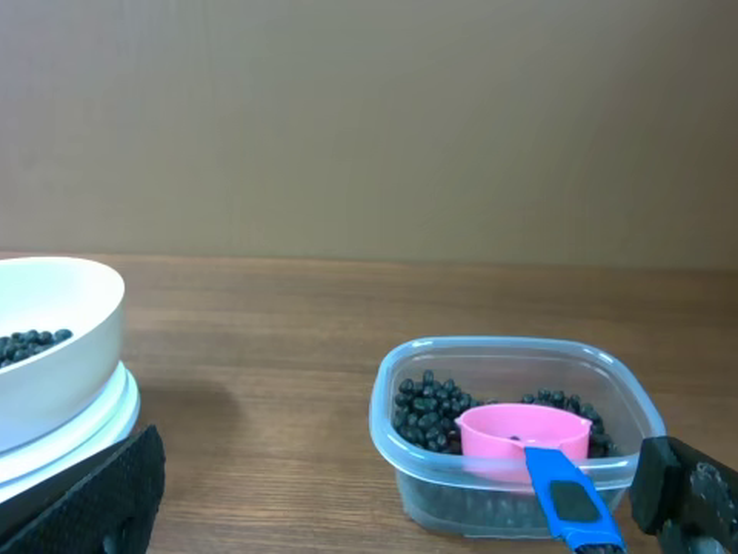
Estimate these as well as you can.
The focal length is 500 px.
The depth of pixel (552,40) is 0.51m.
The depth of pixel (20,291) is 0.39m.
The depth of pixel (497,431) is 0.31m.
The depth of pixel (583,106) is 0.54m.
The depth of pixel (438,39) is 0.52m.
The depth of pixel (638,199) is 0.57m.
